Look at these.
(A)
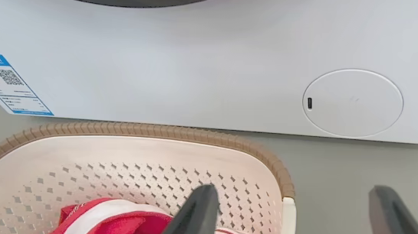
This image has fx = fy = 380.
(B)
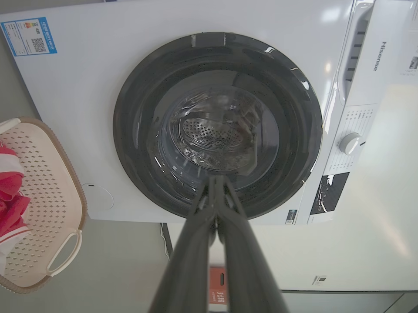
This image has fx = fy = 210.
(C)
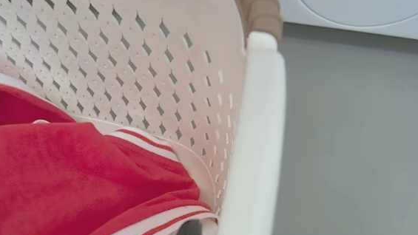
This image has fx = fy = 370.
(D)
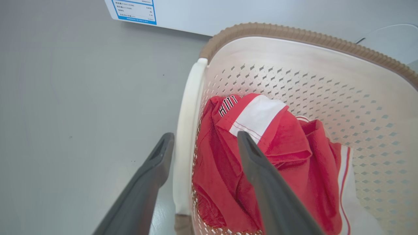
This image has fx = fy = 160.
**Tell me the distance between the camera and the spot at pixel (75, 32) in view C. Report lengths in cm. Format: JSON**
{"answer_cm": 18.7}

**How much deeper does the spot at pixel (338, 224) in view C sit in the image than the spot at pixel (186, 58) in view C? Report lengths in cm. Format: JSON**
{"answer_cm": 6.2}

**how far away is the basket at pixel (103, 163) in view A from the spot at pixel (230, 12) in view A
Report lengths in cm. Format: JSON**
{"answer_cm": 20.0}

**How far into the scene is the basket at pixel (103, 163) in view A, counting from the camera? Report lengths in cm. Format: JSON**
{"answer_cm": 41.0}

